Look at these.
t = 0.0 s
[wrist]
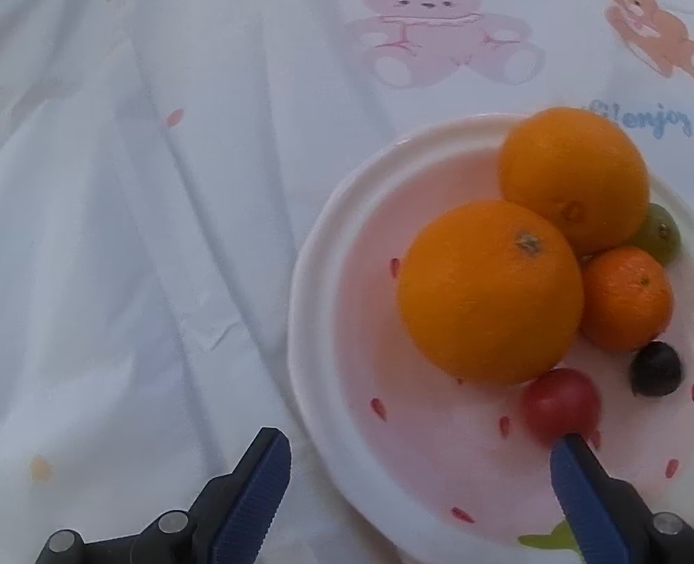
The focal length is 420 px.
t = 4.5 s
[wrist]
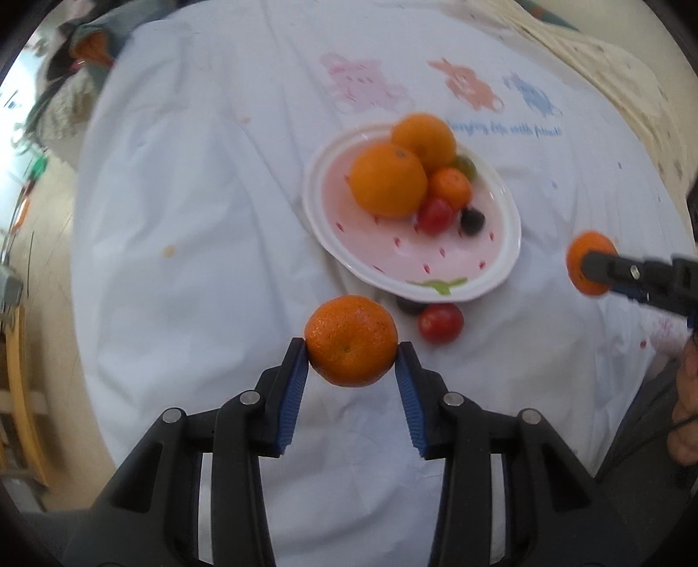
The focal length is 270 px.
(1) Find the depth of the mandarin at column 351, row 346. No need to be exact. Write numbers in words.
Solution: Eleven centimetres
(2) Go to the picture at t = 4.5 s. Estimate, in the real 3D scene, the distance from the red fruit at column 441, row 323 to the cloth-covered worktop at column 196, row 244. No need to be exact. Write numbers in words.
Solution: Nineteen centimetres
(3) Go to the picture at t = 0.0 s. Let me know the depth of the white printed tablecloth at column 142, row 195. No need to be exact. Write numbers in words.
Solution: Seventeen centimetres
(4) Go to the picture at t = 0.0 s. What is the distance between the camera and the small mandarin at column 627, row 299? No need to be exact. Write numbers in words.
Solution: Thirteen centimetres
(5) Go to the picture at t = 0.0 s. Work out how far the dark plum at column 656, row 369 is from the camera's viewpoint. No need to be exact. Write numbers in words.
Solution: Thirteen centimetres
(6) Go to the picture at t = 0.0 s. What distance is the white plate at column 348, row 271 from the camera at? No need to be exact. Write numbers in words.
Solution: Sixteen centimetres
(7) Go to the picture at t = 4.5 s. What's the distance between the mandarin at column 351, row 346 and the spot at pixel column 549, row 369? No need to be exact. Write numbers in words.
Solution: Nineteen centimetres
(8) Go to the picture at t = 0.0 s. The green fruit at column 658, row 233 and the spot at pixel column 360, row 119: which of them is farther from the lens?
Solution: The spot at pixel column 360, row 119
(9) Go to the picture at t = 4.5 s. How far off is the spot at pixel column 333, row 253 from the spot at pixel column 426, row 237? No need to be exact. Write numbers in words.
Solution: Nine centimetres
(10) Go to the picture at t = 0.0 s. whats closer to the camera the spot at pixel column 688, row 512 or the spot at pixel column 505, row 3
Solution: The spot at pixel column 688, row 512
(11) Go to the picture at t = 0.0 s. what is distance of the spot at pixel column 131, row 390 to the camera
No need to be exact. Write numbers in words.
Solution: Fourteen centimetres
